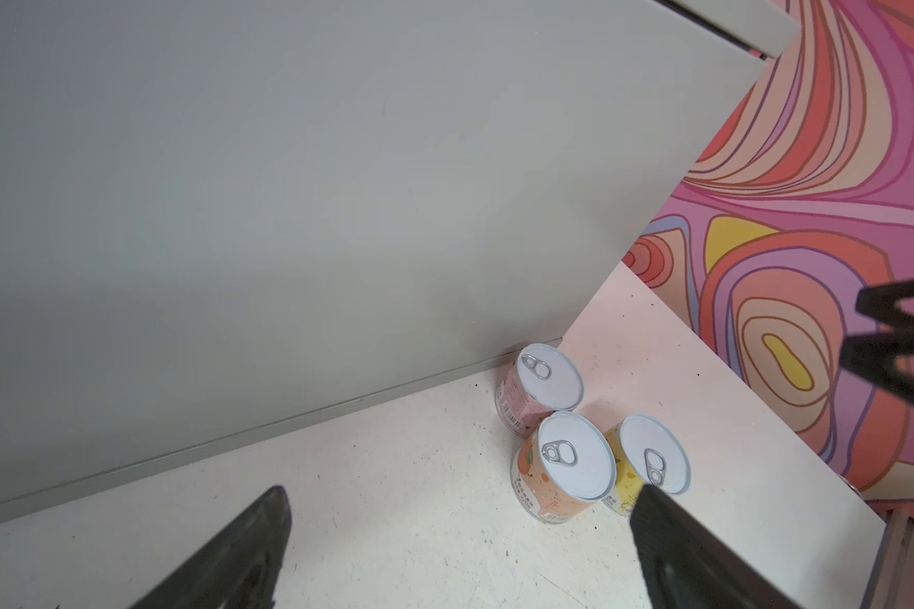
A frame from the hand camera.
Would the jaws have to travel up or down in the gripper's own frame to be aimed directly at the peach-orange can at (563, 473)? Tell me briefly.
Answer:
Shift down.
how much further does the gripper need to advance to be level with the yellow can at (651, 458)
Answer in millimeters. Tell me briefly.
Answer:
175 mm from the fingertips.
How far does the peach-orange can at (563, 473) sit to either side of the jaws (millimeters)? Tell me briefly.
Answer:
89 mm right, more or less.
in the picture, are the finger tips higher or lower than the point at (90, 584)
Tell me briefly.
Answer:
In the picture, the finger tips appear higher than the point at (90, 584).
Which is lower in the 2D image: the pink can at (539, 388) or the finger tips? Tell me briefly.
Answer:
In the 2D image, the finger tips appear lower than the pink can at (539, 388).
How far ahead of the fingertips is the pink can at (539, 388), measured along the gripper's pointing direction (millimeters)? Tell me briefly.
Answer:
The pink can at (539, 388): 215 mm.
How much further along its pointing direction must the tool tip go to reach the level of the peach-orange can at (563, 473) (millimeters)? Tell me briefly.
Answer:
Still 143 mm.
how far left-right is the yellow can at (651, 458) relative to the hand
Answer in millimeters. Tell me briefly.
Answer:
Roughly 184 mm right.
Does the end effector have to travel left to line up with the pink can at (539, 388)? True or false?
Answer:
false
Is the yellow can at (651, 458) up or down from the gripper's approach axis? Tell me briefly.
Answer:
You'd move down.
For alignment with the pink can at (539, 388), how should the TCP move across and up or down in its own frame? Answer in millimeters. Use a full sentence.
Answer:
It's 81 mm right and 134 mm down in the gripper's frame.
